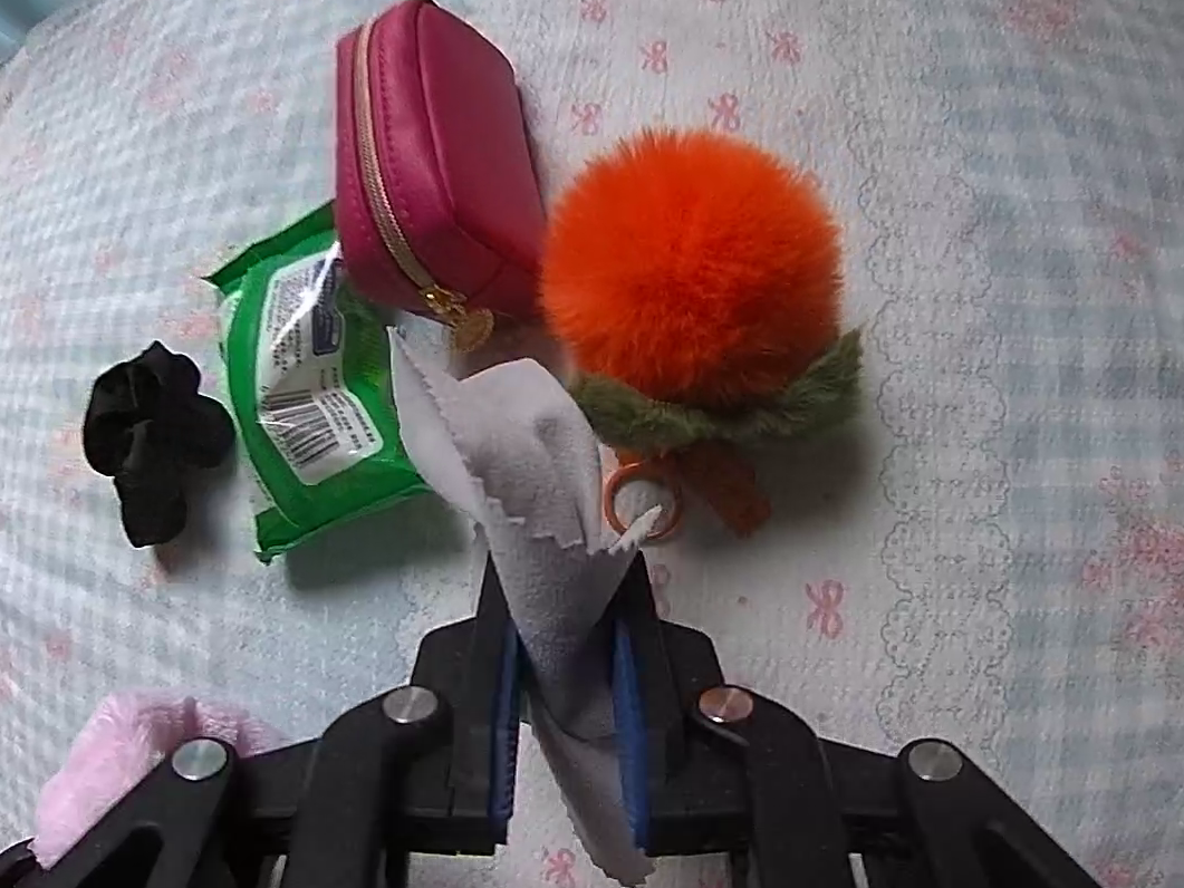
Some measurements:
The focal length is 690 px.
Taking error as where the robot ended minus where it should be, in image x increasing rightward: if it should be at the black scrunchie but ended at the orange pompom, is the error negative or positive?
Answer: positive
To shrink the gap between the black scrunchie and the orange pompom, which way in the picture should the black scrunchie be slid, right or left?
Answer: right
Would `dist(the black scrunchie) < dist(the orange pompom)` evaluate to true, with dist measured from the camera?
Answer: no
If a waterline drawn on the image rose steadily from its bottom edge, which of the black scrunchie or the orange pompom would it reach first?
Answer: the black scrunchie
If an editor dragged the two together until they overlapped, respecting occlusion by depth, which of the orange pompom or the black scrunchie would stay fully visible?
Answer: the orange pompom
